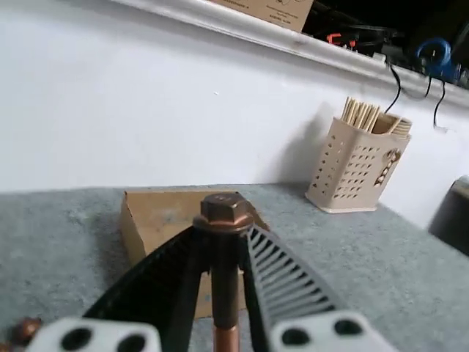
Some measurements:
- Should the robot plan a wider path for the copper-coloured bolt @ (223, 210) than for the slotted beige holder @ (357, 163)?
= no
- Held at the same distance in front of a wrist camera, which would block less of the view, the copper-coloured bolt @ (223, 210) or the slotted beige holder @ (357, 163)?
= the copper-coloured bolt
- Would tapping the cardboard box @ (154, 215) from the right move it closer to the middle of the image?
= no
